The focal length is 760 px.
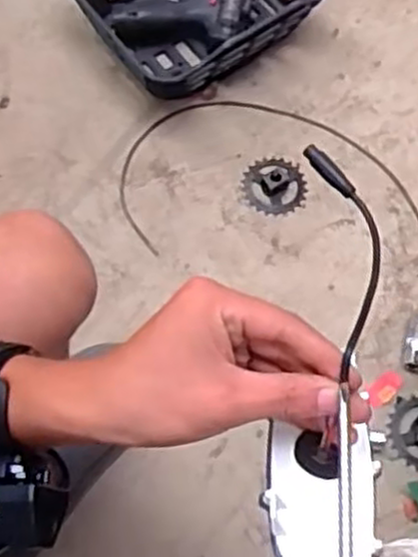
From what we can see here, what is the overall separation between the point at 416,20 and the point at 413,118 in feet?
0.612

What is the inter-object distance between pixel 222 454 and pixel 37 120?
1.692 feet

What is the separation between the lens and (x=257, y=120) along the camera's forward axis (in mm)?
1060

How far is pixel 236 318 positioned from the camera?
36.5 cm

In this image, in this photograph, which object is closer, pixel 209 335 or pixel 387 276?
pixel 209 335

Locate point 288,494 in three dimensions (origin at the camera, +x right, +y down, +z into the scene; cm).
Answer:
(4.0, 10.6, 38.4)

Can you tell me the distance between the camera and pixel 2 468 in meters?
0.403

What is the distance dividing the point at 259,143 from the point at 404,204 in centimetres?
21.4

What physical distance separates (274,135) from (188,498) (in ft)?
1.610

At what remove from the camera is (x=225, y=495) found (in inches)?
34.39

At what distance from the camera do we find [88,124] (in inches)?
41.23

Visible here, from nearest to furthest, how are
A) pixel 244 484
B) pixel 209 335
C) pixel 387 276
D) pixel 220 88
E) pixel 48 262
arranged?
pixel 209 335 < pixel 48 262 < pixel 244 484 < pixel 387 276 < pixel 220 88

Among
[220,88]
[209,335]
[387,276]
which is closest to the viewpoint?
[209,335]

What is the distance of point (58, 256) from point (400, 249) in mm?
608

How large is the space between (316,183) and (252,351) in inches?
26.32

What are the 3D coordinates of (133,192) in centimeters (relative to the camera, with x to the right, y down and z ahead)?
(-10.0, -11.5, 100.8)

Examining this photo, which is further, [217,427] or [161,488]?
[161,488]

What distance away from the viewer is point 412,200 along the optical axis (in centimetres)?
102.2

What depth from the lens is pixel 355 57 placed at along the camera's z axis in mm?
1099

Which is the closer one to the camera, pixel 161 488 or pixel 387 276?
pixel 161 488

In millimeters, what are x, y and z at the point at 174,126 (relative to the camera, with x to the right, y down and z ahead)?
(-49, -213, 1053)

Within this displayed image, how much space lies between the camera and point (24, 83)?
42.41 inches

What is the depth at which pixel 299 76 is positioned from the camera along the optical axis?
42.63 inches
